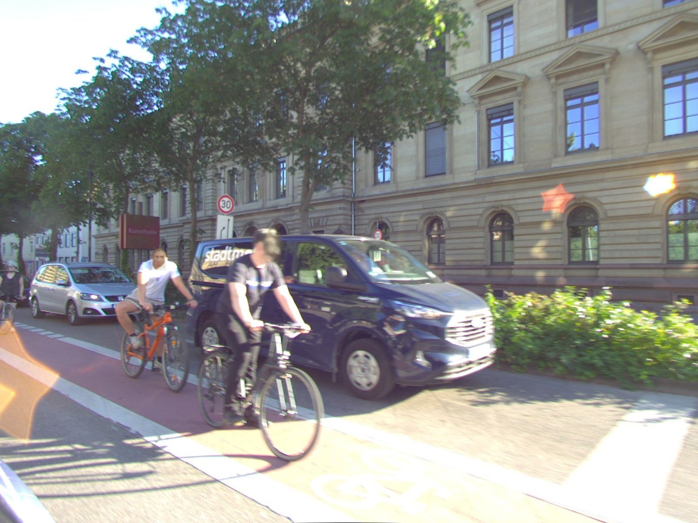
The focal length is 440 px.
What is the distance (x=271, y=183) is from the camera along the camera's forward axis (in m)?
30.3

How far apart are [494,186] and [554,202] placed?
279 cm

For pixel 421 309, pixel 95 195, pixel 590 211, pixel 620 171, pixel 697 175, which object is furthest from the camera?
pixel 95 195

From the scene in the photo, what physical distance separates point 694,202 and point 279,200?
22623 millimetres

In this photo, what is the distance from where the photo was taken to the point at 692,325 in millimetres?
5380

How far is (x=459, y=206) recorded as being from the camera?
21.5 metres

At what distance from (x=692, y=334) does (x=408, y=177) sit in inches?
750

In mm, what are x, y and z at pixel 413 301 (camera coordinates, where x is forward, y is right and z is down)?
(4631, 685, 418)

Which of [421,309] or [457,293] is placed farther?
[457,293]

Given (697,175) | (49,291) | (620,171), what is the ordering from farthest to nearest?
(620,171) > (697,175) > (49,291)

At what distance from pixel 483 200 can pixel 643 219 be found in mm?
6447

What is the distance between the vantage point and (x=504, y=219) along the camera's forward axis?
2053 cm

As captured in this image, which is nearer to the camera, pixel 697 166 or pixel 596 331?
pixel 596 331

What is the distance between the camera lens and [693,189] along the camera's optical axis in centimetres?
1561

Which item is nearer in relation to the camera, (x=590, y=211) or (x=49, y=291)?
(x=49, y=291)

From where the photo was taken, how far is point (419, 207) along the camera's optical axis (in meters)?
22.9

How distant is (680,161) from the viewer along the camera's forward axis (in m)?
15.9

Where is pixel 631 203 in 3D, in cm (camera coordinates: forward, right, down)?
(1686, 1095, -219)

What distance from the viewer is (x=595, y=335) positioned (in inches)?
233

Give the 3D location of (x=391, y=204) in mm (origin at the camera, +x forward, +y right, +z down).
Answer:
(24154, 2366, -3080)

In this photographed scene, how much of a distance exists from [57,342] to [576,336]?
9.65 m

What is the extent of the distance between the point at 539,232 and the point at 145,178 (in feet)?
62.2

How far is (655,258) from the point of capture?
1629cm
